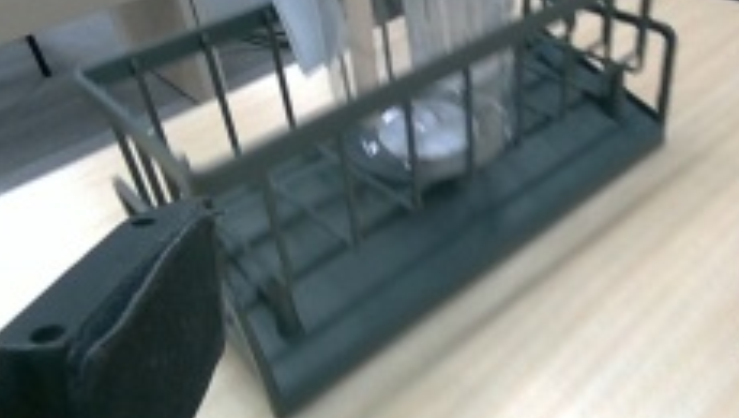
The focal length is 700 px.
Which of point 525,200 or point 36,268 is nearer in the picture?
point 525,200

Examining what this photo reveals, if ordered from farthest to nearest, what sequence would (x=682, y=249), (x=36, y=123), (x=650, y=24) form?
(x=36, y=123) → (x=650, y=24) → (x=682, y=249)

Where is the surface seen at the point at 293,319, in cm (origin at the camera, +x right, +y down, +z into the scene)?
(-2.6, 3.9, 25.2)

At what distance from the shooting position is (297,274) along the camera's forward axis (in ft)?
0.870

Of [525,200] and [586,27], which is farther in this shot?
[586,27]

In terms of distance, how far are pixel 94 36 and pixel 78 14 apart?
741 millimetres

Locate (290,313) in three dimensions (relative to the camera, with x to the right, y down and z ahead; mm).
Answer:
(-27, 37, 252)

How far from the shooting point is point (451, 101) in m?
0.267

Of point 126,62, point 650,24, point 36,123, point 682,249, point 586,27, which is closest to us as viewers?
point 126,62

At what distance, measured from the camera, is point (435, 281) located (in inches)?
10.59

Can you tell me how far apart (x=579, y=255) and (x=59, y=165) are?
5.217 feet

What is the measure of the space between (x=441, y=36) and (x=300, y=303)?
10.9 centimetres

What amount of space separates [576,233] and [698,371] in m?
0.082

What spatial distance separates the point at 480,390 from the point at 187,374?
0.170 metres

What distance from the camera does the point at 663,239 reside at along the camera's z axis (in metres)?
0.289

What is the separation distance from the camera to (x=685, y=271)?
0.895 ft

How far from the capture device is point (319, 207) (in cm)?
28.4

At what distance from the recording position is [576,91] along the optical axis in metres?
0.338

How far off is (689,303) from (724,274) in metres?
0.023

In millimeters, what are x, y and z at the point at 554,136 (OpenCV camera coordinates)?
(87, -34, 319)

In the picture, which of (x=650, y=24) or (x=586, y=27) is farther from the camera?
(x=586, y=27)

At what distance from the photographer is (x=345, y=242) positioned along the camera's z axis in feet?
0.902

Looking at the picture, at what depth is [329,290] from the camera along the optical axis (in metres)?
0.262
